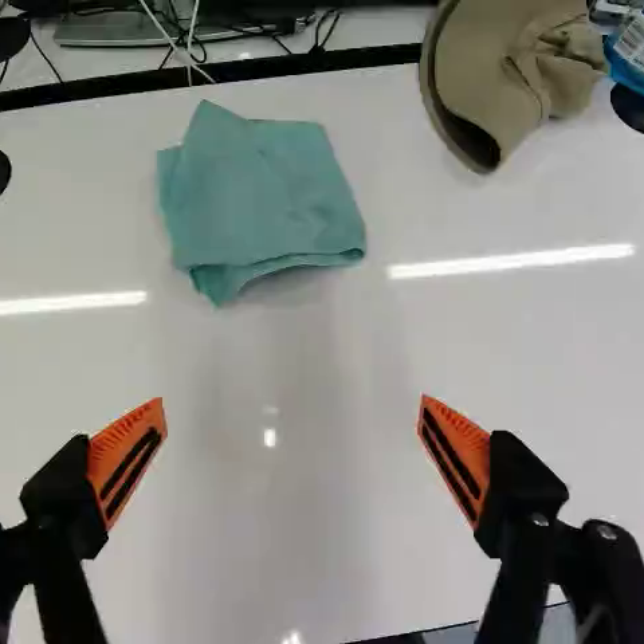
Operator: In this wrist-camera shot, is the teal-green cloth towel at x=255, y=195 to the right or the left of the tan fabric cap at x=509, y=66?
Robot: left
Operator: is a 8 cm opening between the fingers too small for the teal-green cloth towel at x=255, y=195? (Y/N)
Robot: Y
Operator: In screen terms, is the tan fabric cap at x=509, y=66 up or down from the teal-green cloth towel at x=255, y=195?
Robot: up
